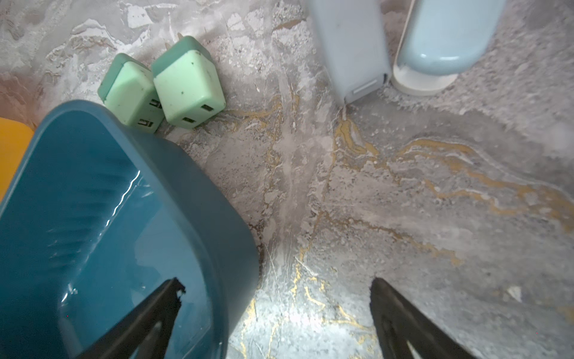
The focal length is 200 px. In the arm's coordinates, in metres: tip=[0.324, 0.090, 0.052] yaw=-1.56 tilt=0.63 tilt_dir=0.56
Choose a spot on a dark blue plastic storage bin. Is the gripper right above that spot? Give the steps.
Dark blue plastic storage bin: pixel (116, 218)
Spot straight below the gripper: (299, 263)
Gap right in the picture ≈ -0.177 m
Gap up in the picture ≈ 0.018 m
Picture right, in the arm's axes = (cos(yaw), sin(yaw)) = (cos(-1.56), sin(-1.56)) = (0.011, -1.000)
Picture up, in the arm's axes = (-sin(yaw), cos(yaw)) = (1.000, 0.011)
Move = gap right · picture right + gap up · picture up = -0.177 · (0.011, -1.000) + 0.018 · (1.000, 0.011) = (0.016, 0.177) m
Goal = tip + move = (0.324, 0.090) + (0.016, 0.177) = (0.340, 0.267) m
Distance to move = √(0.016² + 0.177²) = 0.178 m
Lined up (within 0.02 m)? 0.178 ≥ 0.02, so no
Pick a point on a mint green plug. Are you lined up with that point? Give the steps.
Mint green plug: pixel (126, 91)
Spot straight below the gripper: (299, 263)
Gap right in the picture ≈ -0.128 m
Gap up in the picture ≈ 0.113 m
Picture right, in the arm's axes = (cos(yaw), sin(yaw)) = (cos(-1.56), sin(-1.56)) = (0.011, -1.000)
Picture up, in the arm's axes = (-sin(yaw), cos(yaw)) = (1.000, 0.011)
Move = gap right · picture right + gap up · picture up = -0.128 · (0.011, -1.000) + 0.113 · (1.000, 0.011) = (0.112, 0.129) m
Goal = tip + move = (0.324, 0.090) + (0.112, 0.129) = (0.436, 0.219) m
Distance to move = √(0.112² + 0.129²) = 0.171 m
Lined up (within 0.02 m)? 0.171 ≥ 0.02, so no
